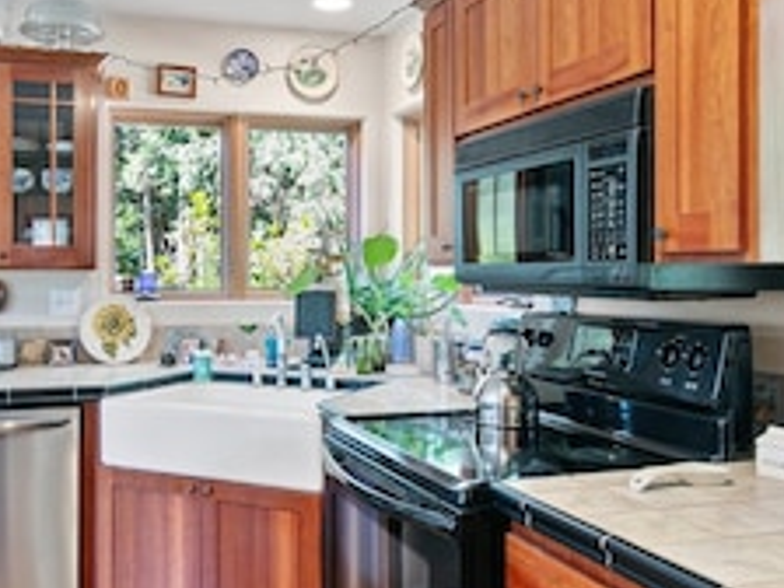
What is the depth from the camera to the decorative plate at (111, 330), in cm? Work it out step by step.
Opposite edges: (77, 330), (154, 330)
Physical span parallel to the image plane ≈ 30.7 cm
Span in pixels = 154 - 77 = 77 px
Focal length ≈ 880 px
Distance = focal length × physical span / span in pixels = 880 × 30.7 / 77 = 350.9 cm
